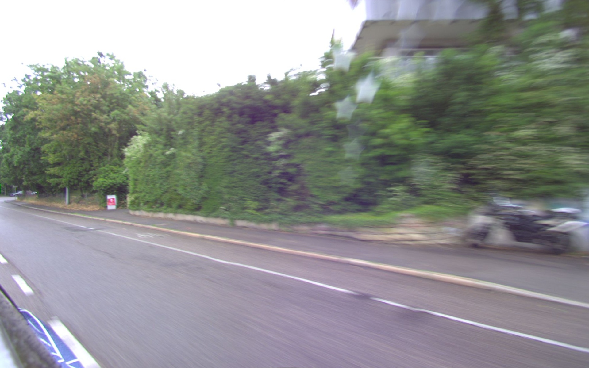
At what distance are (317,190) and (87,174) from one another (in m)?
26.1

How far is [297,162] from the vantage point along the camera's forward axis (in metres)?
10.3

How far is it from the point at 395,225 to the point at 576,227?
12.1 ft

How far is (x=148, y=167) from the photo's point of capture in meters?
17.8

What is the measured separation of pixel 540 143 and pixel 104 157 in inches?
1215

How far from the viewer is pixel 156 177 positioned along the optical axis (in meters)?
16.6

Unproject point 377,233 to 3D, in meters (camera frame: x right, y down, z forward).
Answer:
(2.33, 1.31, 8.15)

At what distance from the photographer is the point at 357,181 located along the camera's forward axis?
8.81m

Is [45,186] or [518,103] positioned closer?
[518,103]

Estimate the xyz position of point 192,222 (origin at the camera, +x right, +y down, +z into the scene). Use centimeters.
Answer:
(-456, 180, 1434)

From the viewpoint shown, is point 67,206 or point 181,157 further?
point 67,206

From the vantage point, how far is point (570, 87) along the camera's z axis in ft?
23.2

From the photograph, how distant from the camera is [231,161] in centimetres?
1248

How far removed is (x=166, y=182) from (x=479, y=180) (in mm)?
13996

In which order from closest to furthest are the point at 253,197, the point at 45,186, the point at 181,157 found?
the point at 253,197 → the point at 181,157 → the point at 45,186

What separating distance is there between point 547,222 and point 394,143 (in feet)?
12.5

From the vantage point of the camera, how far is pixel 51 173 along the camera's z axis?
34.1 meters

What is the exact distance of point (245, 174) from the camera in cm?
1196

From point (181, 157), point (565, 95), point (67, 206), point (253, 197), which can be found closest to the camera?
point (565, 95)

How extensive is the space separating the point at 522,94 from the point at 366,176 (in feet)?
13.9

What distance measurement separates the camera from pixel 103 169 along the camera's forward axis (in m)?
24.4

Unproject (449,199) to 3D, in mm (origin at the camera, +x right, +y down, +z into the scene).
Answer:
(4185, 429, 8006)

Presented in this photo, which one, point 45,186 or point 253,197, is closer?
point 253,197
